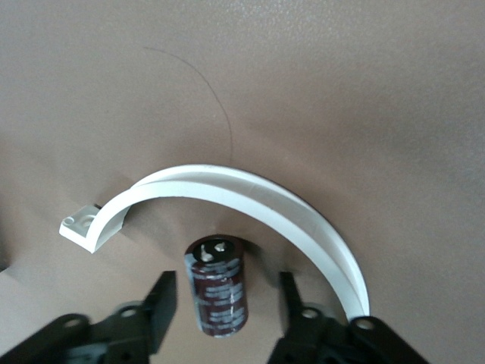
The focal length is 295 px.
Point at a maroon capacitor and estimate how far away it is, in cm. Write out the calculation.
Pixel: (220, 292)
Edges: (213, 235), (219, 336)
Apparent span = √((219 − 213)² + (336 − 235)²) = 101 px
Physical span ≈ 5.2 cm
Depth = focal length × physical span ÷ apparent span = 295 × 5.2 ÷ 101 = 15.2 cm
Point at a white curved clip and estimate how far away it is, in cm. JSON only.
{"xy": [250, 196], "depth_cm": 11.8}
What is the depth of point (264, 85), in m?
0.120
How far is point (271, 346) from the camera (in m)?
0.182
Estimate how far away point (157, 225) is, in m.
0.173
